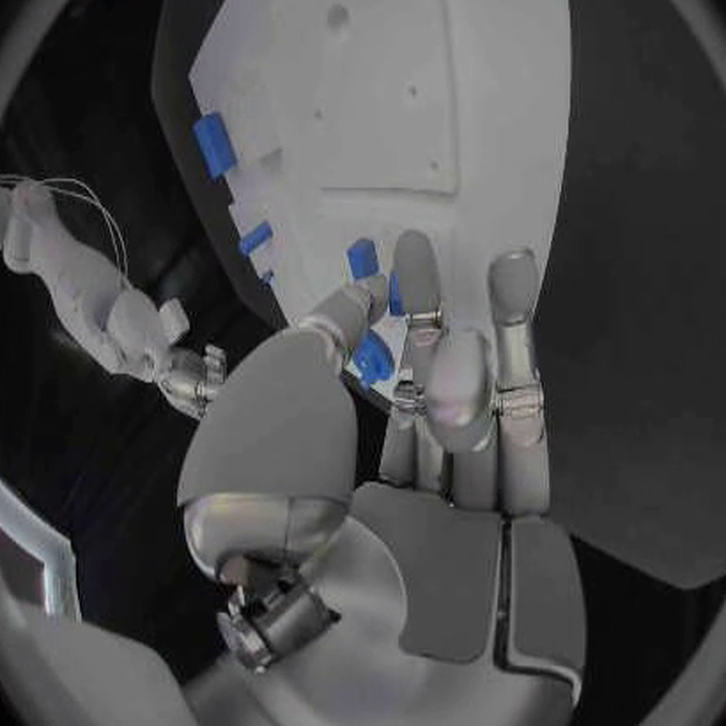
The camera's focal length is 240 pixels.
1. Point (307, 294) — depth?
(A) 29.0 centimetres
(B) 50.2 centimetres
A
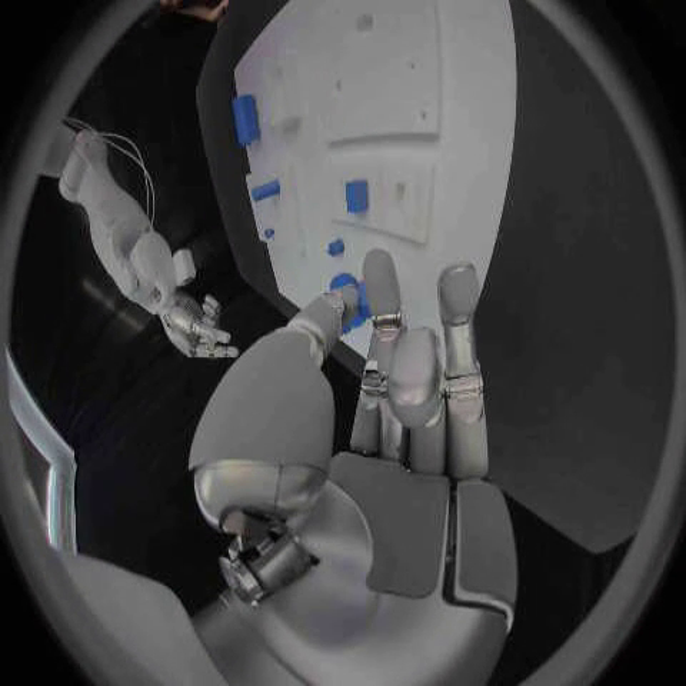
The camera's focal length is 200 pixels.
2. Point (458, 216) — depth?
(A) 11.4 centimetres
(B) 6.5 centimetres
A
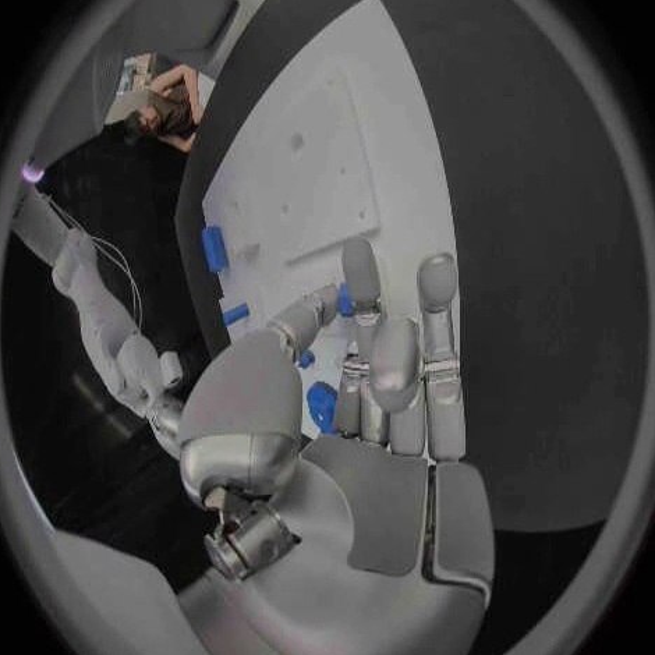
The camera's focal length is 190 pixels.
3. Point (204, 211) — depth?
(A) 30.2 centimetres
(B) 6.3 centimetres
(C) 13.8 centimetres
A
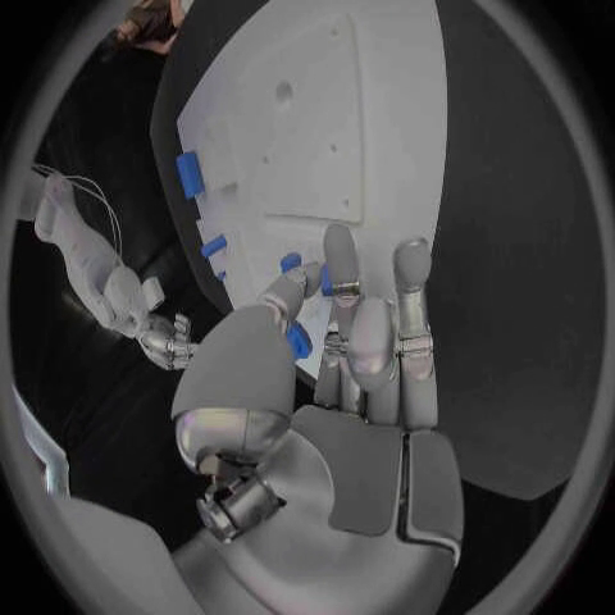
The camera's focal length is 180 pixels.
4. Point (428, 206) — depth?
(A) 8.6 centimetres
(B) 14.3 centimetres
A
